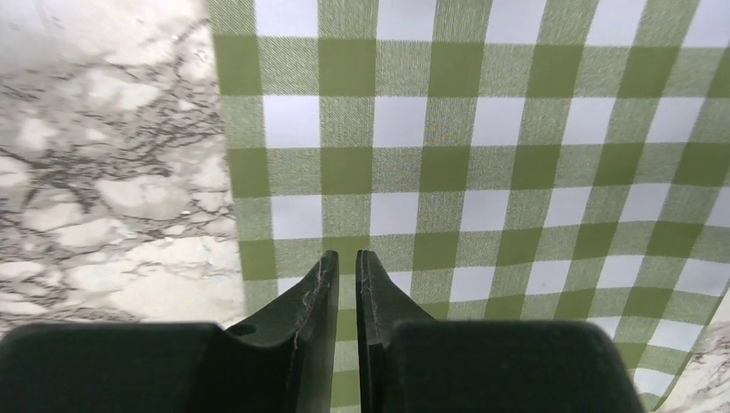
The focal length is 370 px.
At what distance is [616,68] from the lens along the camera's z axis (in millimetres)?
183

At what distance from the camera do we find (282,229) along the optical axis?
0.639 ft

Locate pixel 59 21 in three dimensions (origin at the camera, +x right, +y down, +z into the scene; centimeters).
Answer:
(-12.0, -7.2, 14.7)

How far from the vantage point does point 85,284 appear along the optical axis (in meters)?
0.19

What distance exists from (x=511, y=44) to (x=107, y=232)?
0.21 metres

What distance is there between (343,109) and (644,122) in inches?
6.40

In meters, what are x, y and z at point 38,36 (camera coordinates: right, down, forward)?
(-0.128, -0.067, 0.148)

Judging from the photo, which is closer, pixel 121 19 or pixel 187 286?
pixel 121 19

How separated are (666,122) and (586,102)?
55 millimetres

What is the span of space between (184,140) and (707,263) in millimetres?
314

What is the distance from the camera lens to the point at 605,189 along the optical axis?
0.21 metres

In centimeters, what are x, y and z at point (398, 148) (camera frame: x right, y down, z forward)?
(1.6, -2.8, 18.5)

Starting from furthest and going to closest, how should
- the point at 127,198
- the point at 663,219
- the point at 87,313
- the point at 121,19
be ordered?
the point at 663,219 > the point at 87,313 > the point at 127,198 > the point at 121,19

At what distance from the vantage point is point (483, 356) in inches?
1.26

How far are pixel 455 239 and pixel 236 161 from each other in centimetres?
12.3

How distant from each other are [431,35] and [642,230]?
182 millimetres

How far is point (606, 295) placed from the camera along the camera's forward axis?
0.25 meters

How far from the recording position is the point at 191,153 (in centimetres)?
17.3

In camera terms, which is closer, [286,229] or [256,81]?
[256,81]

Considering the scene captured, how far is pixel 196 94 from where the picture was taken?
0.16 m

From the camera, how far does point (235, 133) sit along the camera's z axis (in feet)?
0.57

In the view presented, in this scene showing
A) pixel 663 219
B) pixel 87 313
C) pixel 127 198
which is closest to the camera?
pixel 127 198

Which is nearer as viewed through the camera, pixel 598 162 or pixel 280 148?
pixel 280 148
